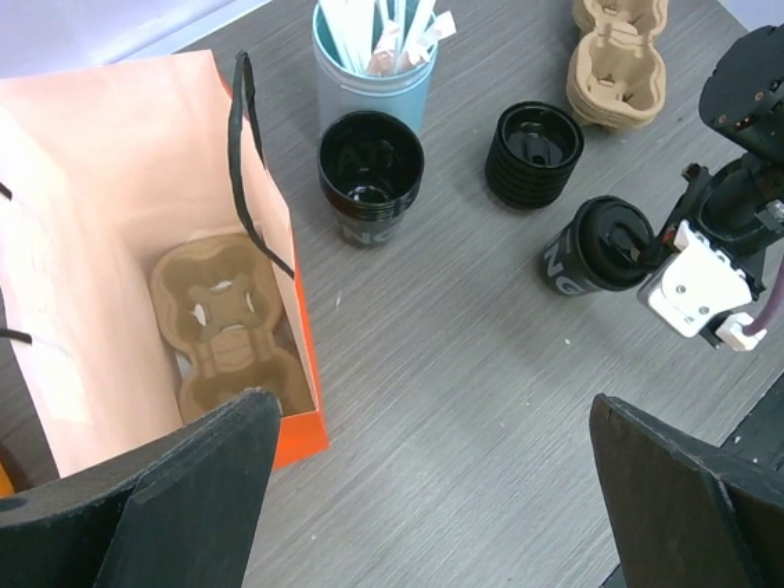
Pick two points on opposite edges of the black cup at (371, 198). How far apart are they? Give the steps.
Real span ≈ 12.3 cm
Endpoints: (371, 111), (371, 246)
Span in the image = 246 - 111 = 135 px
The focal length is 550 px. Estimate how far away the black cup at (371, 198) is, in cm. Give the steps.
Distance = focal length × real span / span in the image = 550 × 12.3 / 135 = 50.1 cm
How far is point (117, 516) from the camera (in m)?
0.075
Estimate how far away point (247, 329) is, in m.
0.510
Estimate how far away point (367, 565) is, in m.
0.486
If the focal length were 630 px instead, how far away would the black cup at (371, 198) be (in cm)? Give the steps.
Distance = focal length × real span / span in the image = 630 × 12.3 / 135 = 57.4 cm
